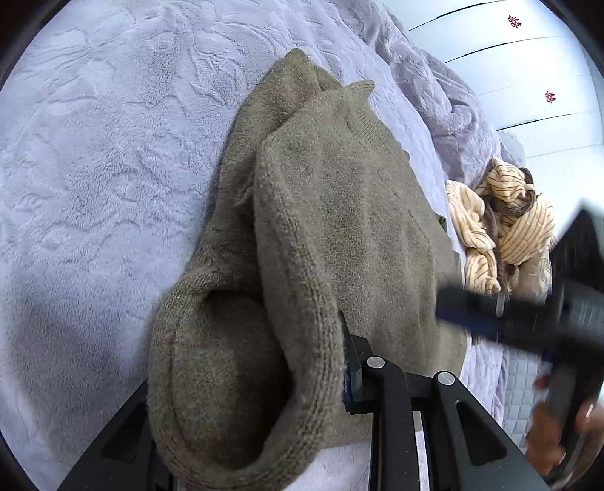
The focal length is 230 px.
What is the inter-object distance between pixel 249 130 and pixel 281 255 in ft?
0.248

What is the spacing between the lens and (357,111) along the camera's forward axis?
154 mm

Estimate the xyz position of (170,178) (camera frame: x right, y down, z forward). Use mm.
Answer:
(-54, -32, 81)

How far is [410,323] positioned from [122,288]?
0.599ft

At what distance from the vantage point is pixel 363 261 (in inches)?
5.26

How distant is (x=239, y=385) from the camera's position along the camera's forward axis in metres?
0.064

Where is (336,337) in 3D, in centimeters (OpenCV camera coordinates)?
(0.9, 2.2, 6.0)

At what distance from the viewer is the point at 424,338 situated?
18.1 cm

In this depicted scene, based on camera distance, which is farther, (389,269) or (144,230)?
(389,269)

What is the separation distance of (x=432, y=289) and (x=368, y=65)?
29.6cm

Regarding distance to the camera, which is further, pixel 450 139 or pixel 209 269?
pixel 450 139

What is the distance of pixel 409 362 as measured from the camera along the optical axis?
160 mm

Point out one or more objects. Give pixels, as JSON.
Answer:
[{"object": "fluffy lilac blanket", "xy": [94, 170]}]

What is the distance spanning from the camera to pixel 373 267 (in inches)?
5.52

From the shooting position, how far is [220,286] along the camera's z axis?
0.273 feet

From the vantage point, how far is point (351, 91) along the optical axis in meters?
0.143

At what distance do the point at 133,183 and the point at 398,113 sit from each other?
13.02 inches

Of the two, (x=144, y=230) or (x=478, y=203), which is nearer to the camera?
(x=144, y=230)
